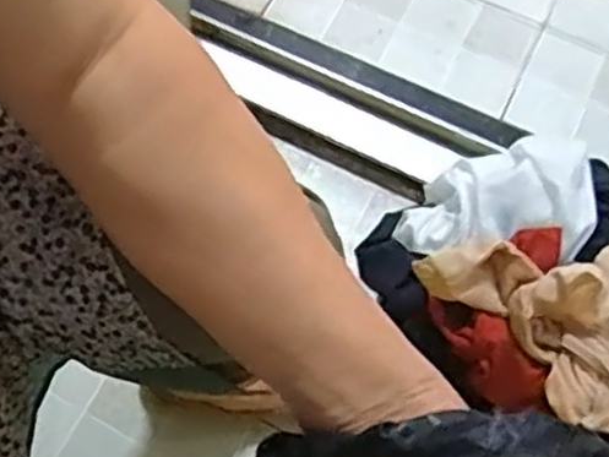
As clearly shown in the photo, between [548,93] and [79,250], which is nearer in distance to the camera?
[79,250]

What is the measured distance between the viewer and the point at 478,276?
26.73 inches

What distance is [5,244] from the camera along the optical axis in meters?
0.41

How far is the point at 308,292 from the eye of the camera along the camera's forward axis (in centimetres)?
34.3

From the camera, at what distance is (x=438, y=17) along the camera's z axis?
3.259 feet

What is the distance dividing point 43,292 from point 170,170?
125 millimetres

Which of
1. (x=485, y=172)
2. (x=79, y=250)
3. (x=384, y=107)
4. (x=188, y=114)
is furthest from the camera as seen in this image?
(x=384, y=107)

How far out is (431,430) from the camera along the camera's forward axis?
330mm

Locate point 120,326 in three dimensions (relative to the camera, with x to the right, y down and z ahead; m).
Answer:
(-0.093, 0.050, 0.415)

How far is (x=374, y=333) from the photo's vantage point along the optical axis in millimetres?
351

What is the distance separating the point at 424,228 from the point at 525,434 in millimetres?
431

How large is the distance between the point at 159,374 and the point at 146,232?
188 mm

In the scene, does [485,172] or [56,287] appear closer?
[56,287]

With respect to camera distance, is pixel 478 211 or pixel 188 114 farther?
pixel 478 211

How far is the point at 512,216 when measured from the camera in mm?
749

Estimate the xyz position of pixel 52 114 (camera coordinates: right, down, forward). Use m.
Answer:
(-0.107, -0.048, 0.341)

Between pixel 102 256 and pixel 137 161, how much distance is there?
0.09m

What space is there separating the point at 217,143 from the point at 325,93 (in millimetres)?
621

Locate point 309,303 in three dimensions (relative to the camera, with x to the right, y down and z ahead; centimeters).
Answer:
(0.2, 3.0, 34.4)

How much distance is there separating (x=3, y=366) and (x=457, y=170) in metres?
0.45

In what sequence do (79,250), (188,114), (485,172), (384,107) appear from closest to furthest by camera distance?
(188,114)
(79,250)
(485,172)
(384,107)

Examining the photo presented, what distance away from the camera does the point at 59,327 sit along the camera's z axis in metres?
0.43

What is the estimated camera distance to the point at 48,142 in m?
0.36
